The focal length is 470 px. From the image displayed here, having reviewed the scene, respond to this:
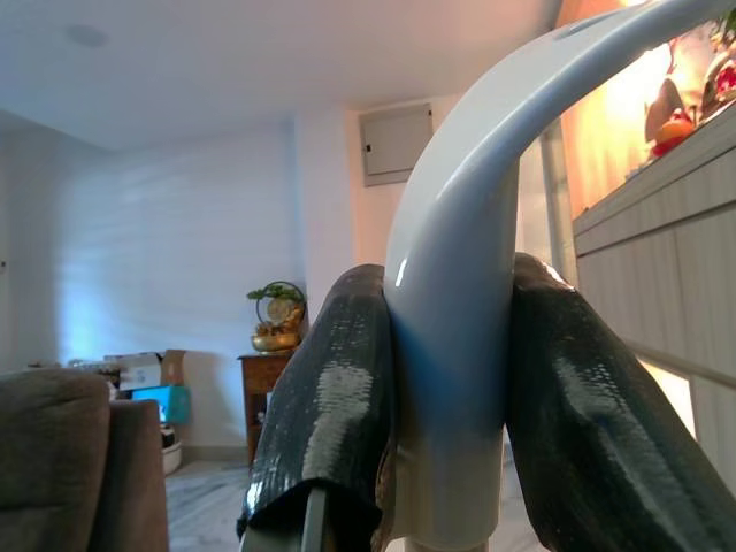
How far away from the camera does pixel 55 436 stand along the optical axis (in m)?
0.83

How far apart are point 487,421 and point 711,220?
1.02m

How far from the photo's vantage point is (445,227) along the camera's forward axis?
0.07 metres

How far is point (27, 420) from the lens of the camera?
0.82 m

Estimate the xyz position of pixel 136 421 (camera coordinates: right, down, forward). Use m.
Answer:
(-0.471, 0.311, 0.958)

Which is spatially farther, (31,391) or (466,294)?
(31,391)

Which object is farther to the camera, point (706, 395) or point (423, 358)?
point (706, 395)

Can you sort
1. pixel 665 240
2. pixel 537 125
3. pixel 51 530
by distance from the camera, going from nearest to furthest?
pixel 537 125 < pixel 51 530 < pixel 665 240

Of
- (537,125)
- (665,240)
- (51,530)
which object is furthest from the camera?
(665,240)

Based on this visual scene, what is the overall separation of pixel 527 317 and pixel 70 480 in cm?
100.6

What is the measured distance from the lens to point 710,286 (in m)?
0.89

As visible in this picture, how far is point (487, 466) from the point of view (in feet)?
0.28

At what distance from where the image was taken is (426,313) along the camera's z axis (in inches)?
2.79

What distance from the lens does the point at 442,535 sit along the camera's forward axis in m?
0.09

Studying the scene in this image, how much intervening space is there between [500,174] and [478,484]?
57 mm

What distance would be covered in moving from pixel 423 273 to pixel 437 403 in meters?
0.02

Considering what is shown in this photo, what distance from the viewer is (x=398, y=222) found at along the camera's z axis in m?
0.08

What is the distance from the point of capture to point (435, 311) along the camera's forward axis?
70 mm

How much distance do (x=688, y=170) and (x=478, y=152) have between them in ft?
3.70

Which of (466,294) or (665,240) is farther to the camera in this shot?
(665,240)

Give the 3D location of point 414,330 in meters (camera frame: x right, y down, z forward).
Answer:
(0.008, 0.009, 0.072)

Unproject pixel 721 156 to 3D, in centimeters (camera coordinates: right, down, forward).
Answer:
(63.1, -20.1, 82.4)

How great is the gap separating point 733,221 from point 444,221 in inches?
37.62
